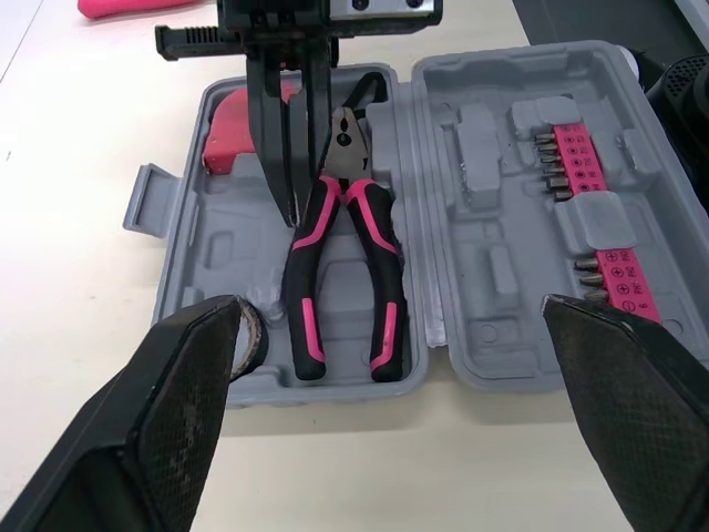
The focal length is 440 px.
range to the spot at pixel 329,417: 180mm
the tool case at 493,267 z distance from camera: 196mm
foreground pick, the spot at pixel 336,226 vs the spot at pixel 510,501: The spot at pixel 510,501
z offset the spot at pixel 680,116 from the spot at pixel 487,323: 41mm
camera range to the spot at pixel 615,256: 186mm
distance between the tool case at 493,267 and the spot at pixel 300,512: 128mm
